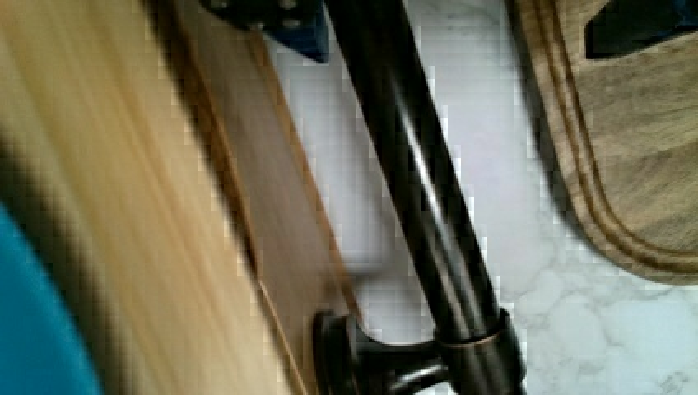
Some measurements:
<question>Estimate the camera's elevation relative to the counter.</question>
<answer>Roughly 23.7 centimetres</answer>
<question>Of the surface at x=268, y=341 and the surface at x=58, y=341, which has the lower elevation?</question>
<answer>The surface at x=268, y=341</answer>
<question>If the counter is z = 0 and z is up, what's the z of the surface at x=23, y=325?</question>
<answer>Roughly 14.4 centimetres</answer>
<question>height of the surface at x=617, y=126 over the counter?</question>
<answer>Roughly 1.5 centimetres</answer>
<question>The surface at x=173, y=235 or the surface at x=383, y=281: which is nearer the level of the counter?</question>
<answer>The surface at x=383, y=281</answer>
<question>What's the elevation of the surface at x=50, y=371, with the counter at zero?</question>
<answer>Roughly 14.5 centimetres</answer>
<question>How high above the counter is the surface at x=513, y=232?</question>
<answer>Roughly 0.0 centimetres</answer>
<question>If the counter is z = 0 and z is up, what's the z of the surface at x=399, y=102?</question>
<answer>Roughly 9.2 centimetres</answer>
